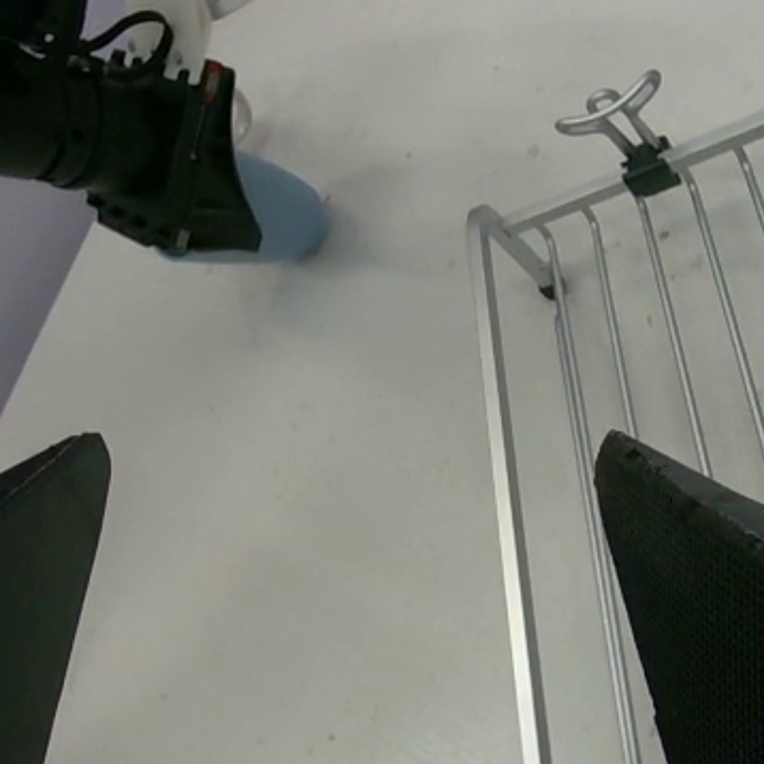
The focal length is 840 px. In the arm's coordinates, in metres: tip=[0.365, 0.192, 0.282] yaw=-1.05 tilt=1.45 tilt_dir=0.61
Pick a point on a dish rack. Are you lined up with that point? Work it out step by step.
Dish rack: at (747, 314)
Going straight down, the gripper lands at: (760, 658)
Error right in the image ≈ 0.030 m
Error up in the image ≈ 0.147 m
Image right, in the arm's axes = (cos(yaw), sin(yaw)) = (cos(-1.05), sin(-1.05)) = (0.498, -0.867)
Image up, in the arm's axes = (-sin(yaw), cos(yaw)) = (0.867, 0.498)
Move = error right × image right + error up × image up = 0.030 × (0.498, -0.867) + 0.147 × (0.867, 0.498) = (0.142, 0.047) m
New position = tip + move = (0.365, 0.192) + (0.142, 0.047) = (0.507, 0.239) m
Distance to move = √(0.142² + 0.047²) = 0.150 m
Lined up (within 0.02 m)? 0.150 ≥ 0.02, so no
